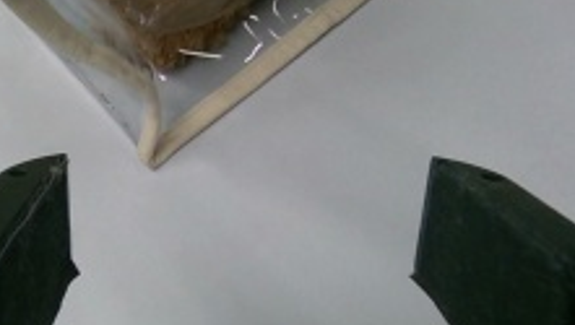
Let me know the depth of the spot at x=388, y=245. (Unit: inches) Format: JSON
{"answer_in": 7.5}
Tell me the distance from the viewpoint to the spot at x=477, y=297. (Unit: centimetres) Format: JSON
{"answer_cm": 8.9}
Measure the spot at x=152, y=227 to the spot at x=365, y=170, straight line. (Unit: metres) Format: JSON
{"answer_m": 0.080}
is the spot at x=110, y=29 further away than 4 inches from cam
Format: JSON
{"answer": true}
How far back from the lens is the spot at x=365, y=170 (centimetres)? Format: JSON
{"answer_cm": 20.7}
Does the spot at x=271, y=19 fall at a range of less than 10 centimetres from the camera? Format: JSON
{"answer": false}
